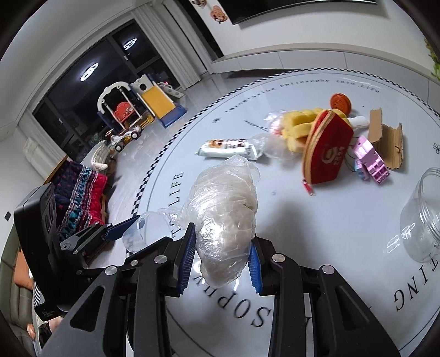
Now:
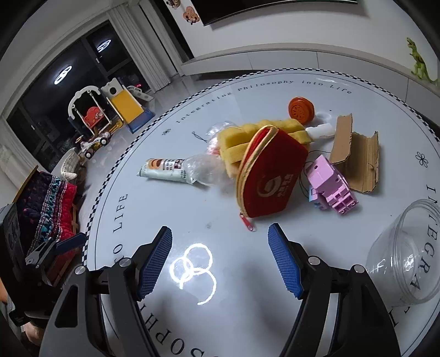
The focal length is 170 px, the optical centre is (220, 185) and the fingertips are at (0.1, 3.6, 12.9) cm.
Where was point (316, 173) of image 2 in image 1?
[360, 148]
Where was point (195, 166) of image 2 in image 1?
[263, 141]
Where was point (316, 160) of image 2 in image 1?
[359, 139]
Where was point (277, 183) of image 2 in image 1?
[334, 152]
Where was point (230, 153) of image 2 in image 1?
[296, 130]
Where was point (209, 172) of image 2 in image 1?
[275, 147]
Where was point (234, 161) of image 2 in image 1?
[300, 136]
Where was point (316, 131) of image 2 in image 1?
[354, 121]
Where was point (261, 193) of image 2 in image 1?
[324, 159]
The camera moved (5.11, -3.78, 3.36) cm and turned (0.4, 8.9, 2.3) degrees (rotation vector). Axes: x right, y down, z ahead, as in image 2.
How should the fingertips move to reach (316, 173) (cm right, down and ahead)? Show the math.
Same point in image 1: (360, 148)
Lens distortion: too large to triangulate
Depth ~ 13.2 cm
Right of the camera ~ 8.5 cm
Down from the camera ~ -1.0 cm
Offset = (right, down, depth) - fingertips = (8.5, -1.0, 13.2) - (0.1, 3.6, 12.9) = (8.4, -4.6, 0.3) cm
Would closing now pinch that exact spot? no
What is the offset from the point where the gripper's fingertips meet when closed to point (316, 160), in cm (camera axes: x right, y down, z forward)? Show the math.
Same point in image 1: (359, 139)
Lens distortion: too large to triangulate
Depth ~ 13.7 cm
Right of the camera ~ 8.9 cm
Down from the camera ~ -2.3 cm
Offset = (right, down, depth) - fingertips = (8.9, -2.3, 13.7) - (0.1, 3.6, 12.9) = (8.8, -5.9, 0.8) cm
Would closing now pinch that exact spot? no
